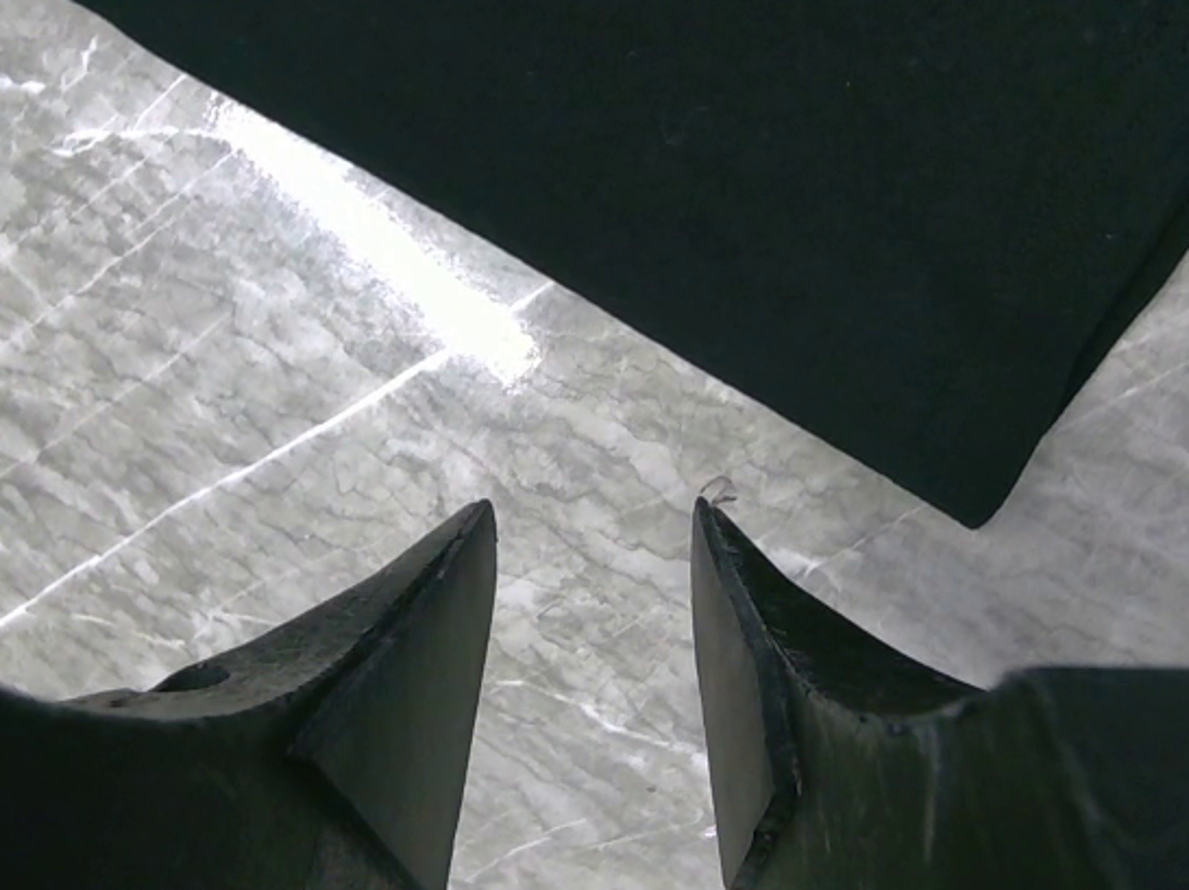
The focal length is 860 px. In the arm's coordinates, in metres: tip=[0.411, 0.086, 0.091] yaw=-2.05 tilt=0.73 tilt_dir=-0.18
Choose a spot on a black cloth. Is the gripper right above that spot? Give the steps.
Black cloth: at (880, 155)
Where the gripper would land: (680, 434)
Offset right in the image ≈ 0.047 m
Offset up in the image ≈ 0.068 m
Image right, in the arm's axes = (cos(yaw), sin(yaw)) = (cos(-2.05), sin(-2.05)) = (-0.461, -0.887)
Image up, in the arm's axes = (-sin(yaw), cos(yaw)) = (0.887, -0.461)
Move = offset right * image right + offset up * image up = 0.047 * (-0.461, -0.887) + 0.068 * (0.887, -0.461) = (0.039, -0.073) m
Goal = tip + move = (0.411, 0.086) + (0.039, -0.073) = (0.450, 0.013) m
Distance to move = sqrt(0.039^2 + (-0.073)^2) = 0.083 m
Lined up (within 0.02 m)? 0.083 >= 0.02, so no
